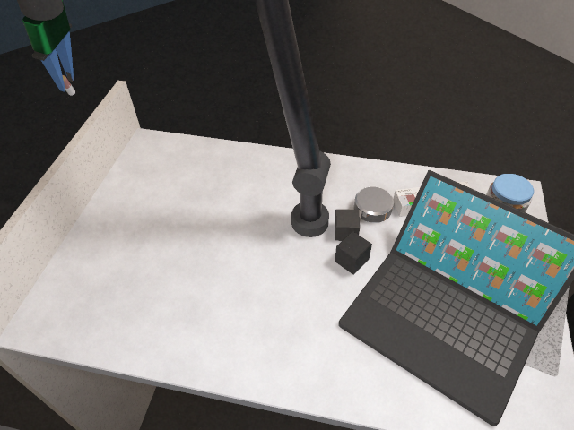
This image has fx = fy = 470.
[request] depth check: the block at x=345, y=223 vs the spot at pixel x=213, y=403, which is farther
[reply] spot at pixel x=213, y=403
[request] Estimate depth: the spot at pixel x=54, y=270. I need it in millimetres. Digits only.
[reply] 960
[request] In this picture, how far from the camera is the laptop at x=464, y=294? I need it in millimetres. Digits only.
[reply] 897
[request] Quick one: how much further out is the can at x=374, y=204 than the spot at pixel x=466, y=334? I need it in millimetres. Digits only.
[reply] 177
